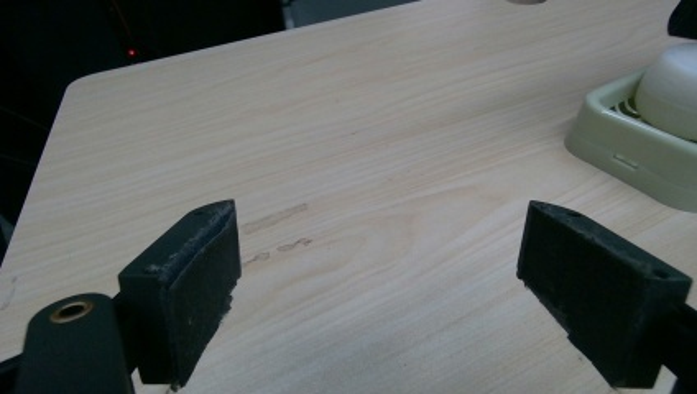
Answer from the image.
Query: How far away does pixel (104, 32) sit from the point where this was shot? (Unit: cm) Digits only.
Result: 101.3
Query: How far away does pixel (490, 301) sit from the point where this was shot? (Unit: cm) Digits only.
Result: 15.9
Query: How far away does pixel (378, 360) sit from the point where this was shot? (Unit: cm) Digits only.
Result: 14.5
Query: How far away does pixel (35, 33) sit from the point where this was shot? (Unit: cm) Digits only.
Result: 94.0
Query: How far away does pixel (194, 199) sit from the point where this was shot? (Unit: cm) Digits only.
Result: 22.3
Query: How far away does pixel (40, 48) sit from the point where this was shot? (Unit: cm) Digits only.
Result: 96.2
